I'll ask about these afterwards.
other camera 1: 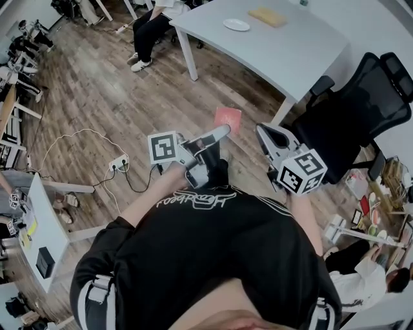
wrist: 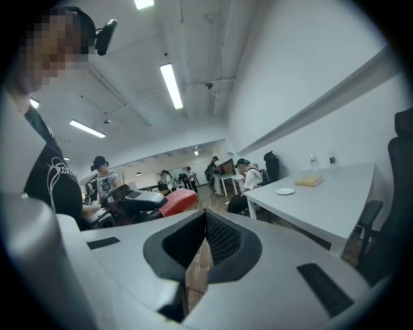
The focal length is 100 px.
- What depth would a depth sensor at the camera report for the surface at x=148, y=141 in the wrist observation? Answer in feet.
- About 11 ft.
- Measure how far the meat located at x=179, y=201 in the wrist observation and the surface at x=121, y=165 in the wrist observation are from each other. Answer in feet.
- About 15 ft.
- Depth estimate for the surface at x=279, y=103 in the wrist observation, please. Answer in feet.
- About 3 ft.
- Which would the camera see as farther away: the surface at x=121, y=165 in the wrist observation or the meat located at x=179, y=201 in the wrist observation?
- The surface at x=121, y=165 in the wrist observation.
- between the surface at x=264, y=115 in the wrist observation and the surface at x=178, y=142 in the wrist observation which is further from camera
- The surface at x=178, y=142 in the wrist observation.
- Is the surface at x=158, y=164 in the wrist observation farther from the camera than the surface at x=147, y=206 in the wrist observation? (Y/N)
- Y.
